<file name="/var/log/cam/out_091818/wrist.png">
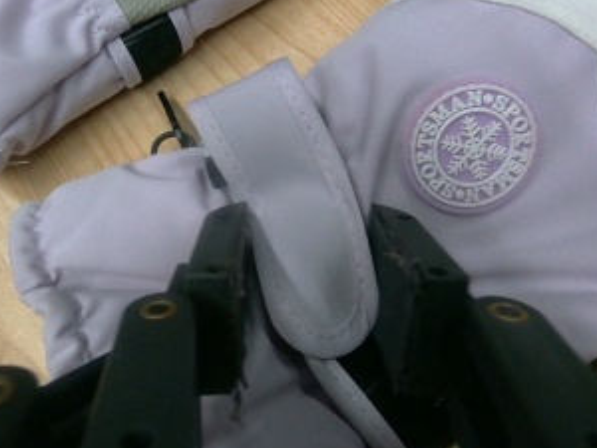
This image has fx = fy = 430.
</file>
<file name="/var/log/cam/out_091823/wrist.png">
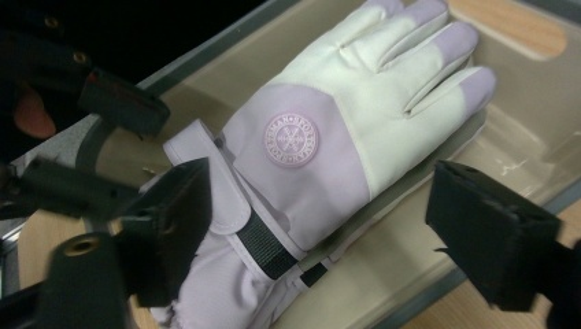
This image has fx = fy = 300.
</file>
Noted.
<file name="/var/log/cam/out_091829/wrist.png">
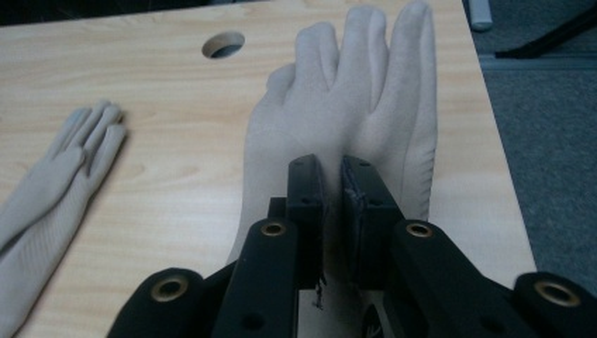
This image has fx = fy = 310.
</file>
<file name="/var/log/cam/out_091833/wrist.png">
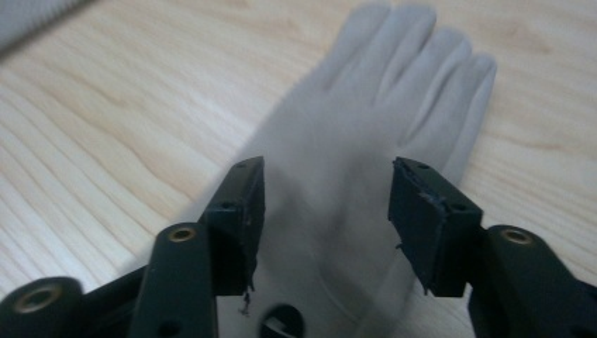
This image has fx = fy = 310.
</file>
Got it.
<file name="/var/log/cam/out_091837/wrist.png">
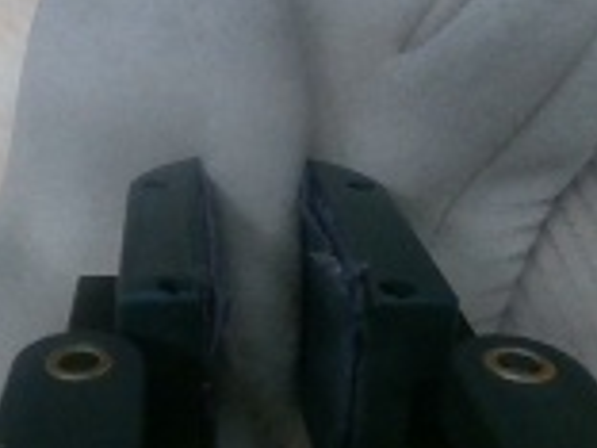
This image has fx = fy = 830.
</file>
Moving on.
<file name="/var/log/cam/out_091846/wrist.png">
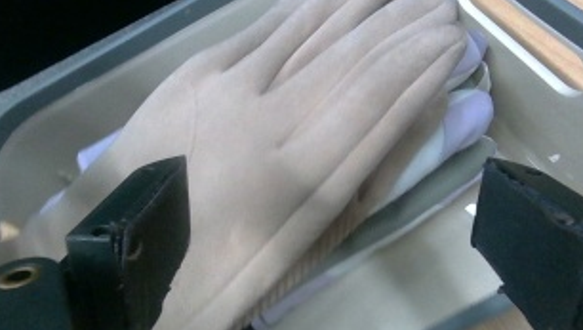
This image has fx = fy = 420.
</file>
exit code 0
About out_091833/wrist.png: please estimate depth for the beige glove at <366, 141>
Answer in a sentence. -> From where the picture was taken, the beige glove at <366, 141> is about 113 mm away.
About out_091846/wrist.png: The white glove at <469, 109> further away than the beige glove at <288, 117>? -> Yes.
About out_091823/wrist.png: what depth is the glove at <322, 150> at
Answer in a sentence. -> Looking through the camera, the glove at <322, 150> is about 161 mm away.
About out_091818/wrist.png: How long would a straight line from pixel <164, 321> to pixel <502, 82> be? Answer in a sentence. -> A string stretched from pixel <164, 321> to pixel <502, 82> would measure 92 mm.
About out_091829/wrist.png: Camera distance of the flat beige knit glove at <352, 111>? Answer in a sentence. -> The distance between the camera and the flat beige knit glove at <352, 111> comes out to 121 mm.
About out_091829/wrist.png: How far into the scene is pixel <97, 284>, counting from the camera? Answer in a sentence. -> The distance between the camera and pixel <97, 284> comes out to 207 mm.
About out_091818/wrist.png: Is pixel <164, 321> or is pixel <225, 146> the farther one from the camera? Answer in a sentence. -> Of pixel <164, 321> and pixel <225, 146>, the camera is farther from pixel <225, 146>.
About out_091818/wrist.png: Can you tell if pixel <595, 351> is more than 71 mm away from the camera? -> Yes.
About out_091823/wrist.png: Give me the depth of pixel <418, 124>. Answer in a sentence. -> Pixel <418, 124> is at a depth of 154 mm.
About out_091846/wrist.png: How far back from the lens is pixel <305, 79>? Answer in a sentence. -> The camera sees pixel <305, 79> at a depth of 145 mm.
